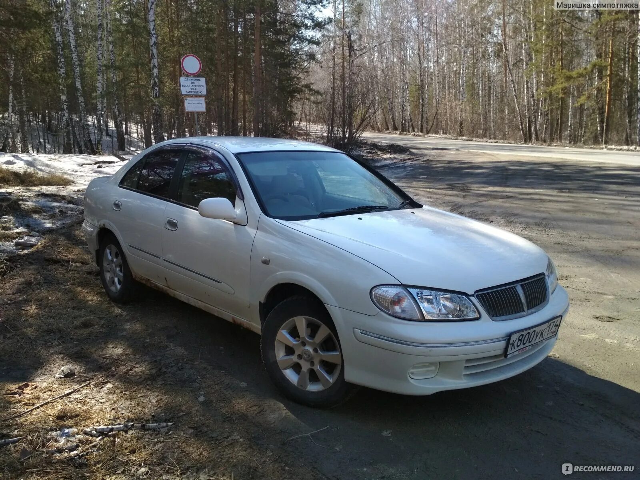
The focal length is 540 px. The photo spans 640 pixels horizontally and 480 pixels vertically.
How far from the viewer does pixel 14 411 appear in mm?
3225

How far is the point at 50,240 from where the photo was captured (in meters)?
7.25

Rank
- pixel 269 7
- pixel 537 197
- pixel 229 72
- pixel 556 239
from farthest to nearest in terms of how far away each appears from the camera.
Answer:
pixel 229 72 > pixel 269 7 > pixel 537 197 > pixel 556 239

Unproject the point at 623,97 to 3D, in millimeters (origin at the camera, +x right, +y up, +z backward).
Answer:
(19566, 9183, -34812)

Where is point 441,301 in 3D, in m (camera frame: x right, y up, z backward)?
(0.66, -0.33, -2.94)

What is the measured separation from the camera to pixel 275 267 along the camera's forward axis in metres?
3.43

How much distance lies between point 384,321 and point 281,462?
0.90 m

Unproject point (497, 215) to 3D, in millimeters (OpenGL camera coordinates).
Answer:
(3093, 436, -9398)

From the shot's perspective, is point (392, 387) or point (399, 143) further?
point (399, 143)

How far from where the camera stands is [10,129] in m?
31.1

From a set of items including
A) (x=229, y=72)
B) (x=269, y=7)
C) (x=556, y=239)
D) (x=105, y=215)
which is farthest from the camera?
(x=229, y=72)

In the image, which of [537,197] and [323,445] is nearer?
[323,445]

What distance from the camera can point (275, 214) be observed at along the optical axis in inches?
147

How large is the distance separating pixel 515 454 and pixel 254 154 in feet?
9.07

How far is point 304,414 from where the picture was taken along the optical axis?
10.6ft

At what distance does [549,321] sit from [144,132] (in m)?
33.6

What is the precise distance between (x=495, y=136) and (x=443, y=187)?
38.6 meters

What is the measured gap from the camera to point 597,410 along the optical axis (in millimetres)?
3258

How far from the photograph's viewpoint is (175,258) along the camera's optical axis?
14.1ft

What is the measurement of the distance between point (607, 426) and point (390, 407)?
124cm

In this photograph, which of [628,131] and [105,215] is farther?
[628,131]

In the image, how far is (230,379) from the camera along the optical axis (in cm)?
370

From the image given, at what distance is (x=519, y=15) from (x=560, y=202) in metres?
33.6
